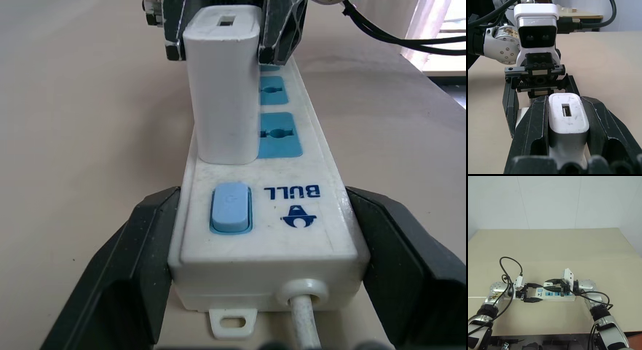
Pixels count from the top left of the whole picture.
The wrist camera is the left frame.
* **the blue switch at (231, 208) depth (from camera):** 3 inches
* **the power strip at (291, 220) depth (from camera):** 3 inches
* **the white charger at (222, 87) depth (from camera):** 3 inches
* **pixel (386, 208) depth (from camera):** 3 inches
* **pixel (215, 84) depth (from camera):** 3 inches
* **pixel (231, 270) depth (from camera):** 3 inches
